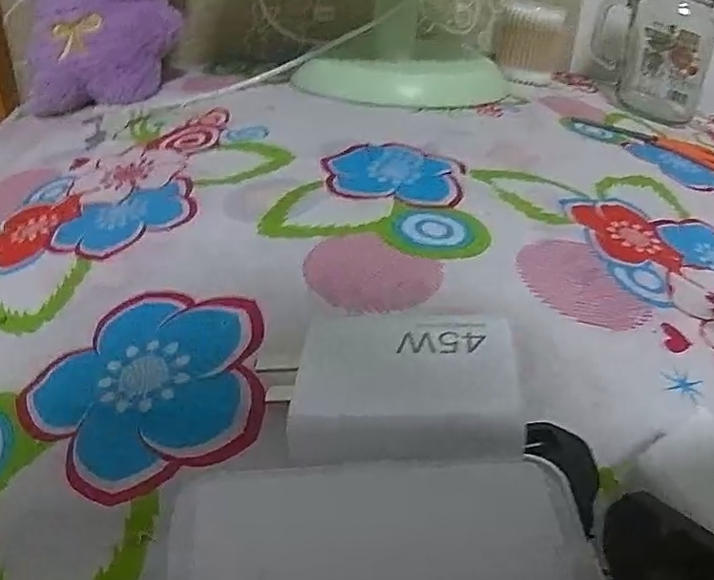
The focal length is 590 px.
Query: If I'm looking through this camera, how far away is the spot at <185, 425>?
Result: about 16.2 cm
Query: Compute the depth of the spot at <556, 349> in camera coordinates.
Result: about 19.4 cm
Query: Which has more distance from the camera: the spot at <519, 332> or the spot at <363, 440>?
Result: the spot at <519, 332>
Query: Pick the nearer of the spot at <214, 231> and the spot at <393, 359>.
Result: the spot at <393, 359>
Query: If I'm looking through this camera, how far away is the spot at <279, 295>?
Result: about 21.3 cm
